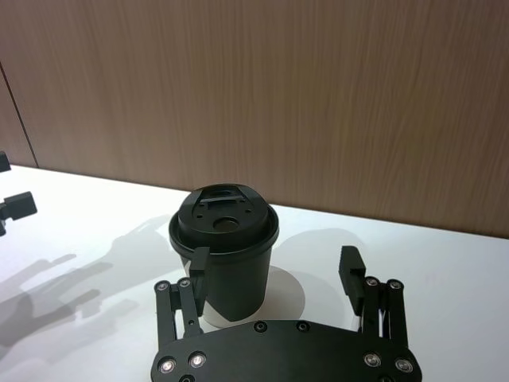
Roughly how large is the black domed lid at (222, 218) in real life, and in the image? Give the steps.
Physical size ≈ 8.5 cm
Edges: (172, 218), (276, 218)
Apparent size = 276 - 172 = 104 px
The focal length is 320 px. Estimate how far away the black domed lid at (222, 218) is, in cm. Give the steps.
Depth = focal length * physical size / apparent size = 320 * 8.5 / 104 = 26.2 cm
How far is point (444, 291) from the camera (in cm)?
31.1
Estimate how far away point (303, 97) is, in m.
0.386
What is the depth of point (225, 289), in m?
0.246
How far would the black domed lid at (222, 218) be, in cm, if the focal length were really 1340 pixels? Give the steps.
Depth = focal length * physical size / apparent size = 1340 * 8.5 / 104 = 109.5 cm
